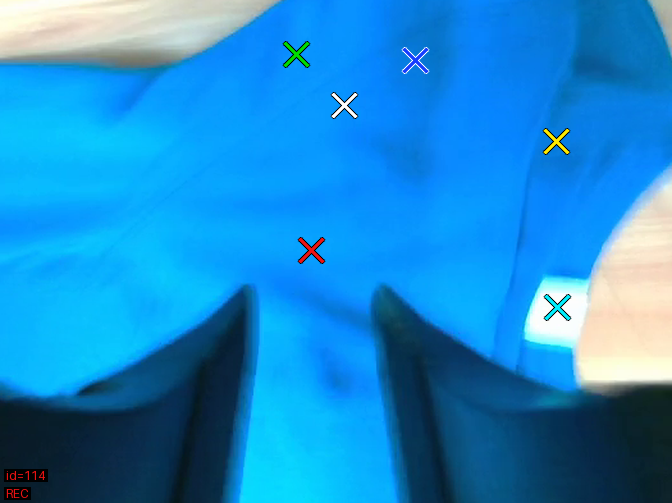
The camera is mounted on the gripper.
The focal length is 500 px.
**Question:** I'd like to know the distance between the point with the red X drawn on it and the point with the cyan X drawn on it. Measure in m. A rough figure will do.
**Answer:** 0.11 meters.

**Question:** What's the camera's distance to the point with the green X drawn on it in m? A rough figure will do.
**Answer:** 0.18 meters.

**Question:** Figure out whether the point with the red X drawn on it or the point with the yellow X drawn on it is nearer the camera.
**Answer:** The point with the yellow X drawn on it.

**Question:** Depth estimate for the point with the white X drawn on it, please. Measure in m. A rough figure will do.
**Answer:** 0.19 meters.

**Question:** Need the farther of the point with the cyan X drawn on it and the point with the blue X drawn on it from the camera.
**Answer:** The point with the cyan X drawn on it.

